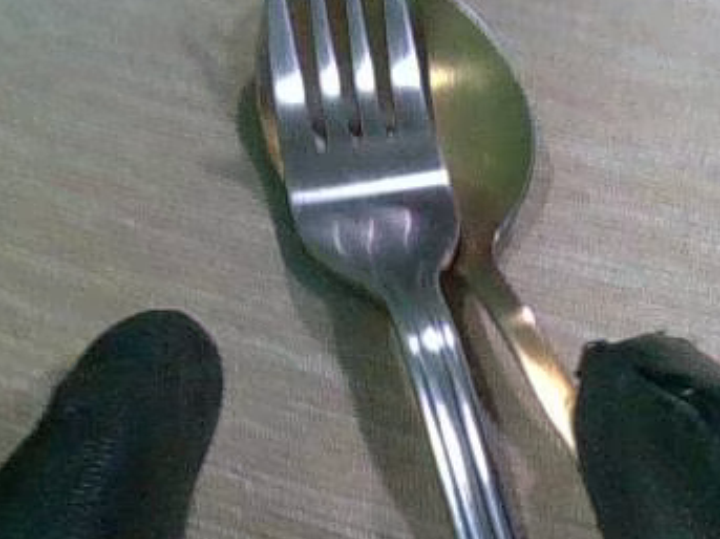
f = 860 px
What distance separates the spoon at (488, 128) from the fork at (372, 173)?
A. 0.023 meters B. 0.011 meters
A. 0.023 meters
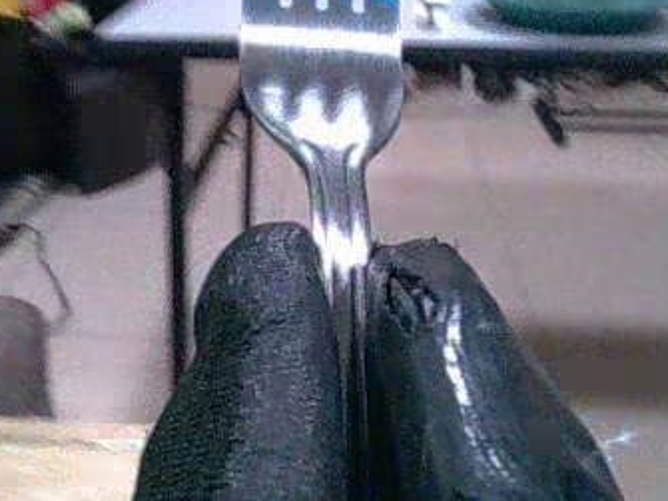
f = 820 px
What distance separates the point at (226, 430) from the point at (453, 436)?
0.017 meters.
